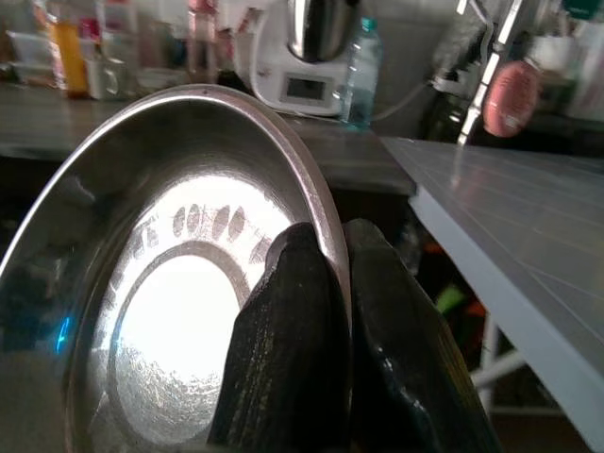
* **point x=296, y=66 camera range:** 938mm.
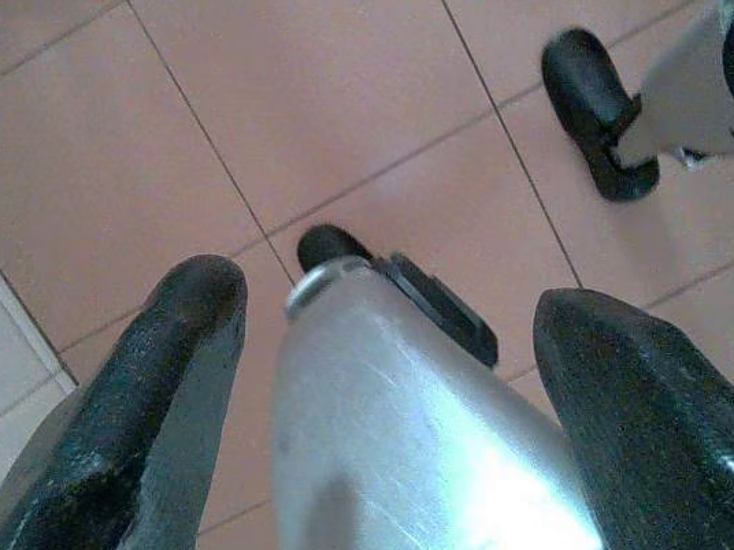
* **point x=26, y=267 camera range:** 649mm.
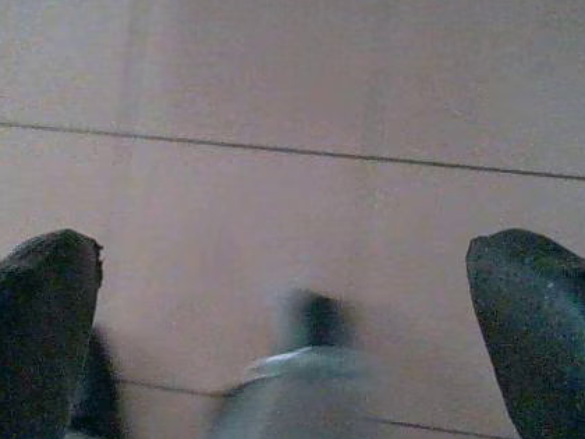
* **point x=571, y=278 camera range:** 74mm.
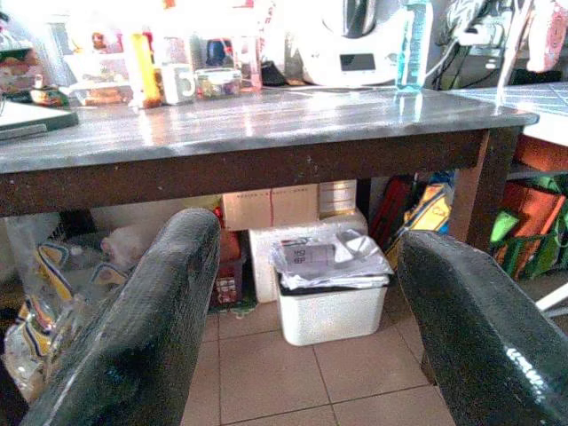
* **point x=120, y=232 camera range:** 1079mm.
